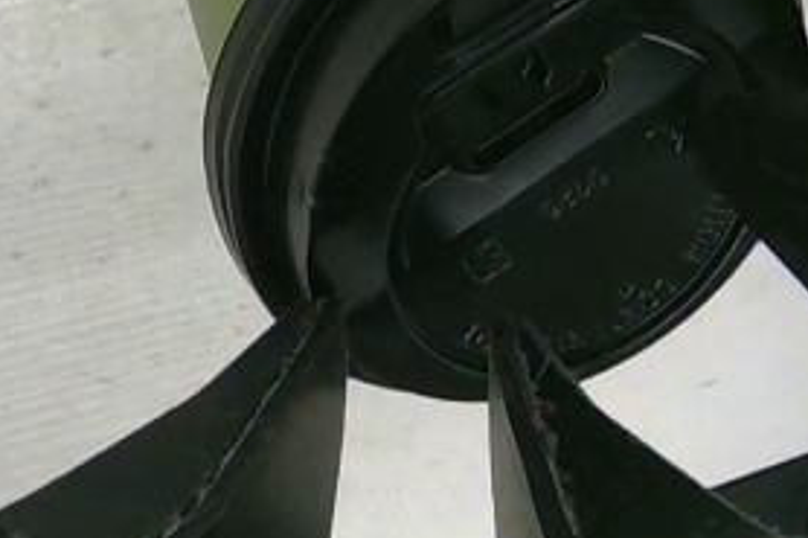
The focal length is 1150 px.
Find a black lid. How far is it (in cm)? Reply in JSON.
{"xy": [472, 56], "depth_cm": 13.8}
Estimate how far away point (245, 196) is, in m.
0.145
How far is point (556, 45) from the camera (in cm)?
14.1
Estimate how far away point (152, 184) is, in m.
0.267
